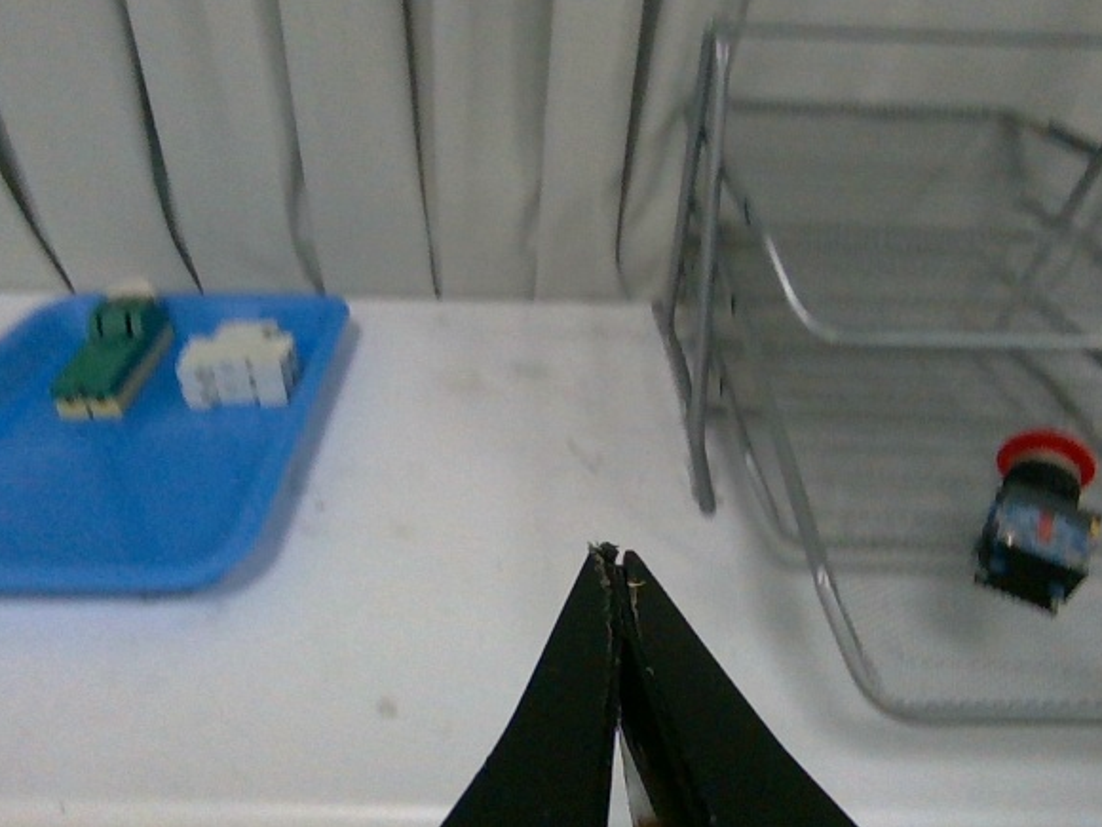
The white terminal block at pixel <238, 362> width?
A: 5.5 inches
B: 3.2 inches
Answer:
B
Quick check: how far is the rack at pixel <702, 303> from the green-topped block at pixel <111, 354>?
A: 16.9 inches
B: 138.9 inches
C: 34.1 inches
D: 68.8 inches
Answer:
A
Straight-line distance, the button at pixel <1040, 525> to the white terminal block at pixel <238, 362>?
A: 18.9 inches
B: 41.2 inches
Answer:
A
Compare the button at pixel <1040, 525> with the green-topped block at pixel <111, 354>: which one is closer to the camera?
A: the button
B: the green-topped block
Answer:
A
